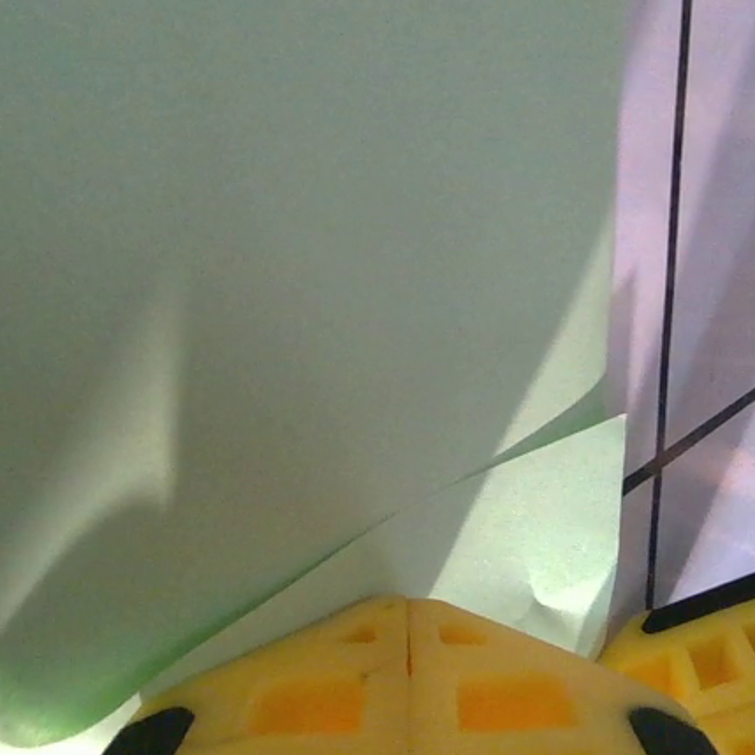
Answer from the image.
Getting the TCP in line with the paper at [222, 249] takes 2 centimeters to the left and 5 centimeters up.
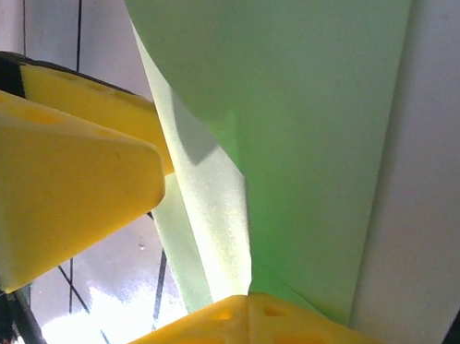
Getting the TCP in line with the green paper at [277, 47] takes 1 centimeter to the right and 6 centimeters up.
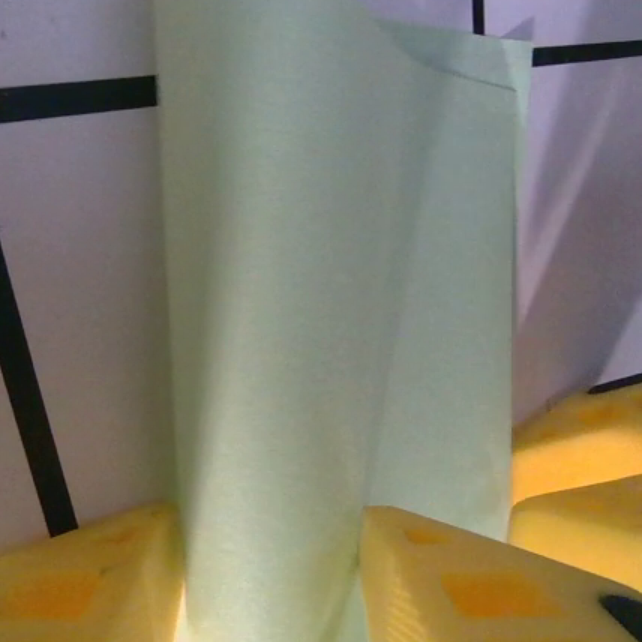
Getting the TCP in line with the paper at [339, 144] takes 1 centimeter to the right and 5 centimeters up.
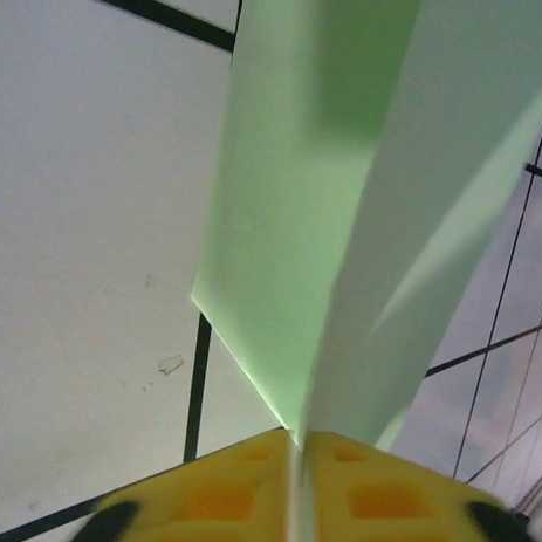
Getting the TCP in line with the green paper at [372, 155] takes 2 centimeters to the right and 5 centimeters up.
